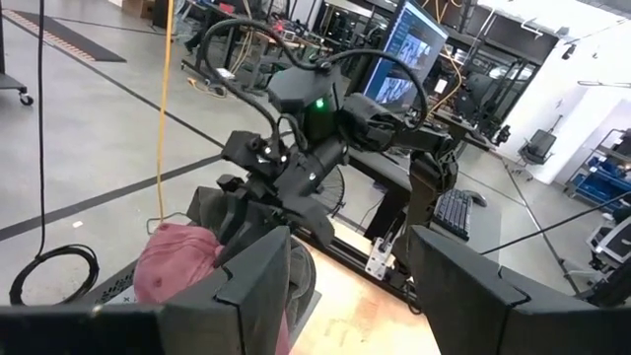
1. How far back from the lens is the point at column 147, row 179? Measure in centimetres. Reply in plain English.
The point at column 147, row 179 lies at roughly 213.7 cm from the camera.
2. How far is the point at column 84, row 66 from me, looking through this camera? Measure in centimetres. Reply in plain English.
Along the camera's viewing axis, the point at column 84, row 66 is 326.0 cm out.
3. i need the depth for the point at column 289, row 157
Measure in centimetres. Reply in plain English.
The range from the camera to the point at column 289, row 157 is 33.9 cm.
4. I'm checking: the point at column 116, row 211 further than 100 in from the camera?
Nope
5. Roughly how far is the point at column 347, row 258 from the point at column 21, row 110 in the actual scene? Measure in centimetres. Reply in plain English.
The point at column 347, row 258 and the point at column 21, row 110 sit about 270.4 cm from each other.
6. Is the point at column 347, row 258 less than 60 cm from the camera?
Nope
